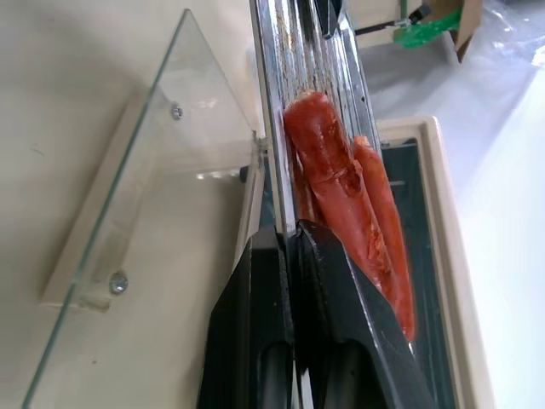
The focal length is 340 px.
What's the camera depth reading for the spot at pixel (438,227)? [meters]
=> approx. 0.246 m
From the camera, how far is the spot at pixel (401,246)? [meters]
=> approx. 0.150 m
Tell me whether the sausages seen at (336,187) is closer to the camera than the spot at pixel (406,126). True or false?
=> true
